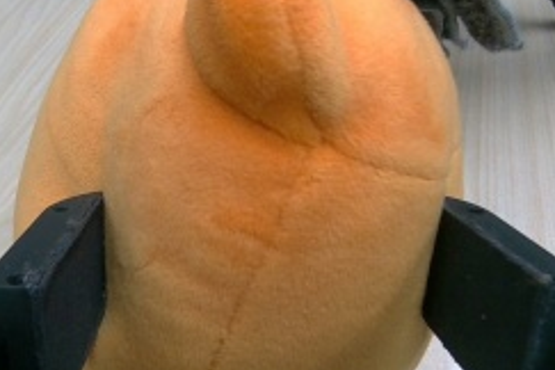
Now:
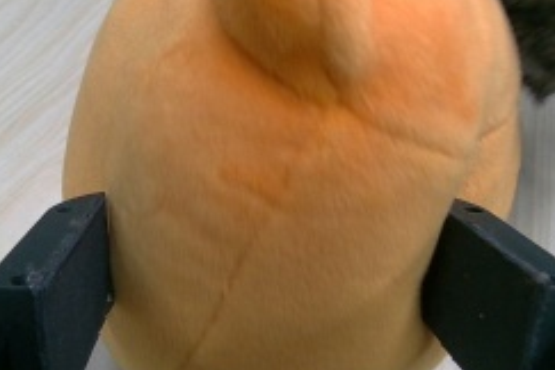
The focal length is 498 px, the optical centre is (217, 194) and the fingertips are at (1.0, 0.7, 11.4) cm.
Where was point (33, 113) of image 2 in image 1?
out of view
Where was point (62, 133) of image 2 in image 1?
[6, 193]
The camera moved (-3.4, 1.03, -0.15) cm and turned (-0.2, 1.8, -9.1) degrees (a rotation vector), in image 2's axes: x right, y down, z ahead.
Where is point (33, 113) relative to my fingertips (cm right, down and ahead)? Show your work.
Same point in image 1: out of view, so can't triangulate
Depth ≈ 24.6 cm
Right of the camera = (x − centre x) × depth ÷ focal length = (33 − 217) × 24.6 ÷ 498 = -9.1 cm
Down from the camera = (y − centre y) × depth ÷ focal length = (113 − 194) × 24.6 ÷ 498 = -4.0 cm
From the fingertips = (right, down, depth) − fingertips = (-9.1, -4.0, 24.6) − (1.0, 0.7, 11.4) = (-10.1, -4.7, 13.2) cm
Would the fingertips close on that exact spot? no
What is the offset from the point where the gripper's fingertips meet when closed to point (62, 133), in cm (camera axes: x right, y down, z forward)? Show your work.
Same point in image 1: (6, 193)
Lens distortion: small
Without the rotation = (6, 193) rotated by (0.2, -1.8, 9.1) degrees = (-10, 156)
Disparity in x = -10 − 62 = -72 px
Pixels from centre = -10 − 217 = -227 px
Depth = (focal length × move right − pixels from centre × move ahead) ÷ disparity = (498 × (-3.4) − (-227) × (-0.15)) ÷ (-72) = (-1693.2 − 34.05) ÷ (-72) = -1727.25 ÷ (-72) = 24.0 cm
Right of the camera = (x − centre x) × depth ÷ focal length = (62 − 217) × 24.0 ÷ 498 = -7.5 cm
Down from the camera = (y − centre y) × depth ÷ focal length = (133 − 194) × 24.0 ÷ 498 = -2.9 cm
From the fingertips = (right, down, depth) − fingertips = (-7.5, -2.9, 24.0) − (1.0, 0.7, 11.4) = (-8.5, -3.6, 12.6) cm
Would the fingertips close on that exact spot? no
